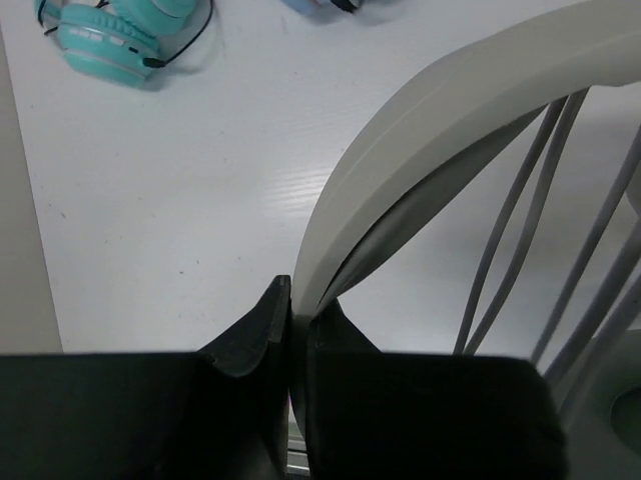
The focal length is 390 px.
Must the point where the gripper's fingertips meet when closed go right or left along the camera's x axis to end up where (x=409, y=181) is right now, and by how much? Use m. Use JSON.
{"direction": "right", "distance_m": 0.025}

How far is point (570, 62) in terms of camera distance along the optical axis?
70 mm

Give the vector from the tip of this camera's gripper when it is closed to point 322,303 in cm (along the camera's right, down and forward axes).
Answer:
(0.6, -0.1, -4.9)

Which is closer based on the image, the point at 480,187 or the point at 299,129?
the point at 480,187

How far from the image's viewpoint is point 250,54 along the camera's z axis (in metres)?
0.360

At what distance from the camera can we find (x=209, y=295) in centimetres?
41.3

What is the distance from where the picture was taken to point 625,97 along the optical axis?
268mm

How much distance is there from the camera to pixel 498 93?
0.074 metres

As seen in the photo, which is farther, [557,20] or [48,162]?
[48,162]

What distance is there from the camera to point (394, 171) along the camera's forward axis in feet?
0.269

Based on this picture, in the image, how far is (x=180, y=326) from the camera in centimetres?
43.4

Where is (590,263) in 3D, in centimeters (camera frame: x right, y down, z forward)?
(20.0, 1.5, 28.9)

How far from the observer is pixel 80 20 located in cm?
33.0

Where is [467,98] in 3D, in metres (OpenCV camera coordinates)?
(0.029, -0.029, 0.078)

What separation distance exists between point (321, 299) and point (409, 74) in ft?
0.892

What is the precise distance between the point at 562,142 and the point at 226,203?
292 mm

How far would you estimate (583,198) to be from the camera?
0.934 feet

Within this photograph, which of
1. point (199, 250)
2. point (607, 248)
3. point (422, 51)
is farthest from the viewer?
point (199, 250)

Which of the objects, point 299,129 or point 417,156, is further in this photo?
point 299,129

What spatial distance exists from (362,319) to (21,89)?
48.7 cm

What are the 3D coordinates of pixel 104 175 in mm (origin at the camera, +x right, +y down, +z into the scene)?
(-244, -77, 442)

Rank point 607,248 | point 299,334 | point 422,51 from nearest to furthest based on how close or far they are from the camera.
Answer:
point 299,334 → point 607,248 → point 422,51

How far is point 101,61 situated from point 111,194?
0.151 metres

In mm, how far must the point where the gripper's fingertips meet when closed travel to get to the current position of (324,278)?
54

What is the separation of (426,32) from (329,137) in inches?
4.40

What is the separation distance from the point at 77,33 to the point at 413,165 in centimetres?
37.5

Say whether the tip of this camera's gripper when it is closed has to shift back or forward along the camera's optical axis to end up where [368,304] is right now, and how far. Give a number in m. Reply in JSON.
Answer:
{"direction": "forward", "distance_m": 0.204}
